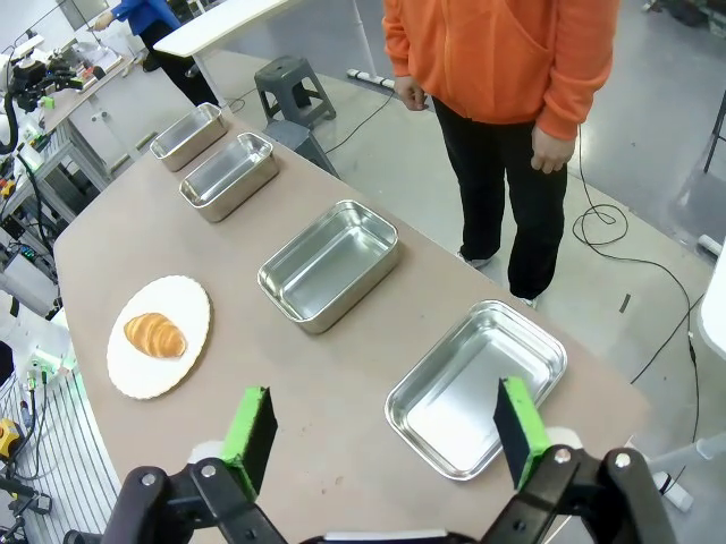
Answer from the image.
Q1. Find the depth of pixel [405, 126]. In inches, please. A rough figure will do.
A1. 84 inches

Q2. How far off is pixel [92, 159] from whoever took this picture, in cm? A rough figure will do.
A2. 238 centimeters

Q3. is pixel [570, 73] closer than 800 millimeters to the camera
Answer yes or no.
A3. yes

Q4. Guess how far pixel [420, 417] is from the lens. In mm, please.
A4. 452 millimeters

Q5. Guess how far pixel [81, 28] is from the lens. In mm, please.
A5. 2896 millimeters

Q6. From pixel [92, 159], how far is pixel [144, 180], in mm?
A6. 2127 millimeters

